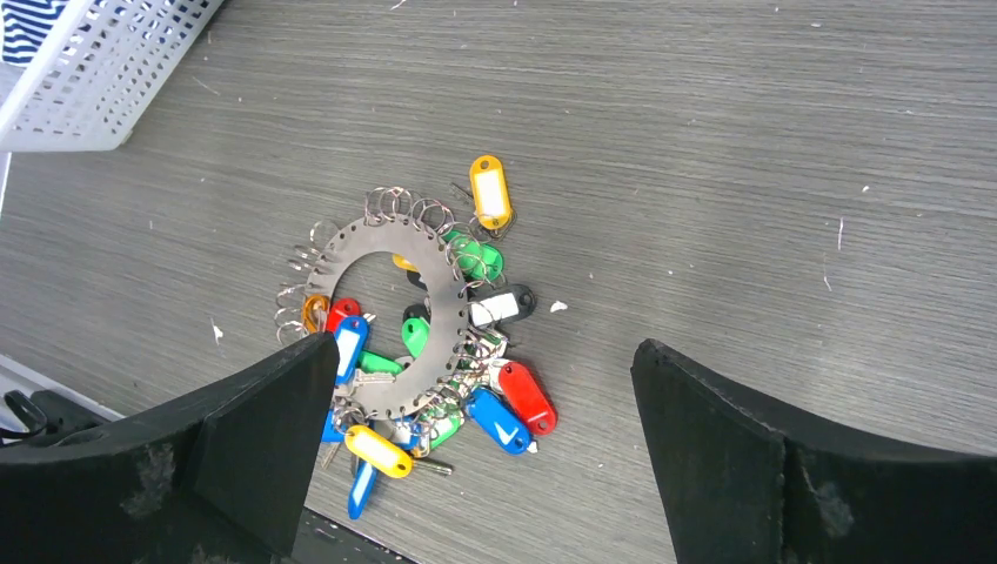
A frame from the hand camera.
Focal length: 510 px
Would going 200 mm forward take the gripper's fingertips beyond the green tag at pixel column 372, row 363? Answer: yes
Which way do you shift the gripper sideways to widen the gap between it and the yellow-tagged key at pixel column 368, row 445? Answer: right
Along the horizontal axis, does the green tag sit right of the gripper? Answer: no
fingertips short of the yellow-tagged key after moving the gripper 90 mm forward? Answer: no
